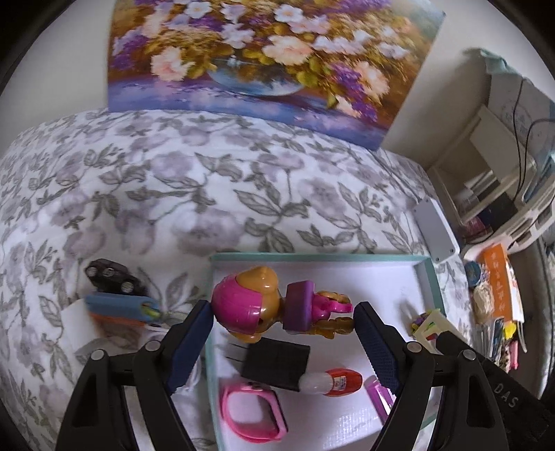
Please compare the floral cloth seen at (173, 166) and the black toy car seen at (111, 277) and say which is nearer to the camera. The black toy car.
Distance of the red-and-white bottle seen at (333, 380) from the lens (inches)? Looks like 5.7 in.
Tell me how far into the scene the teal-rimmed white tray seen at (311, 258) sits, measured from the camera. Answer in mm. Maybe 212 mm.
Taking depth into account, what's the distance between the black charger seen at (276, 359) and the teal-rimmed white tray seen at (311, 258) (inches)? Somewhere around 4.1 in.
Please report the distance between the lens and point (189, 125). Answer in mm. Looks like 294 mm.
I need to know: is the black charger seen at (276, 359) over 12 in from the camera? No
